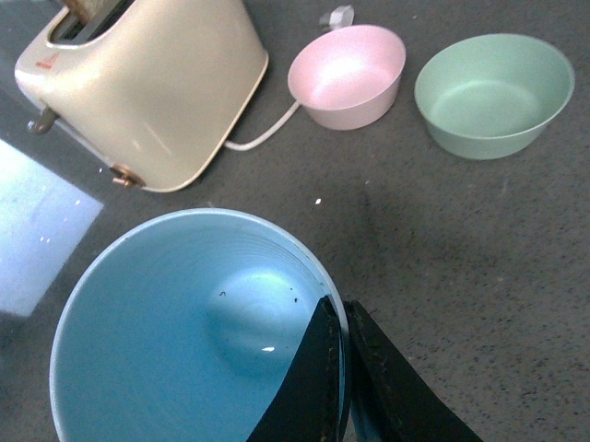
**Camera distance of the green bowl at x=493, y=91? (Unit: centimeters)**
34.2 cm.

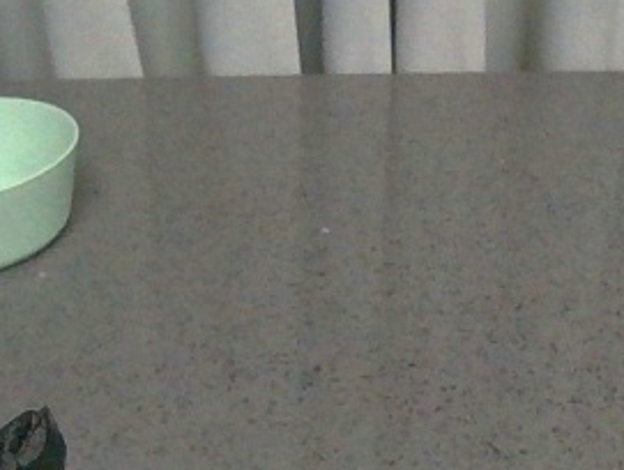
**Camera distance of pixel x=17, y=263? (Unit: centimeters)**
42.4 cm.

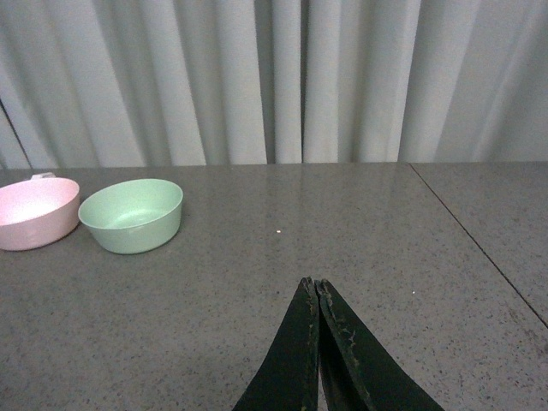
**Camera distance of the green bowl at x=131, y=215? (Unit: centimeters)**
45.6 cm.

